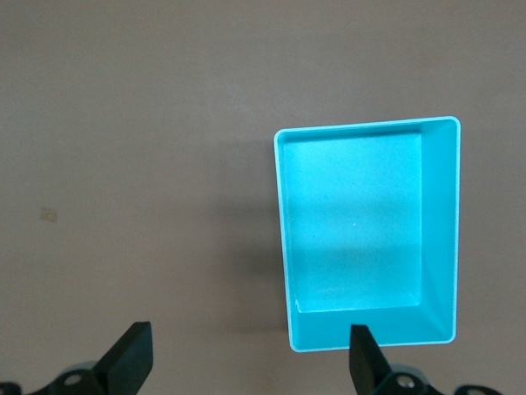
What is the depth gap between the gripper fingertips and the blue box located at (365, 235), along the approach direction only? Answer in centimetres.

39.5 centimetres

